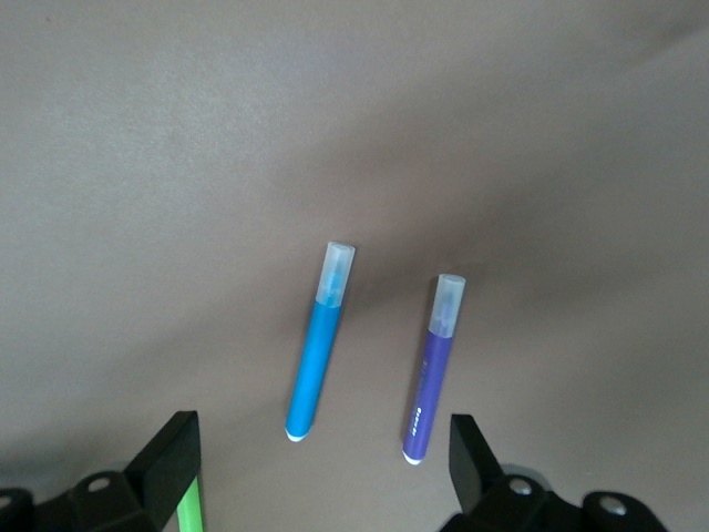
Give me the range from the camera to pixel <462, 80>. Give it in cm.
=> 22.3
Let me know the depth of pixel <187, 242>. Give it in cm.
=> 24.4
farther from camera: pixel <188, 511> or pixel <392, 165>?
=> pixel <188, 511>
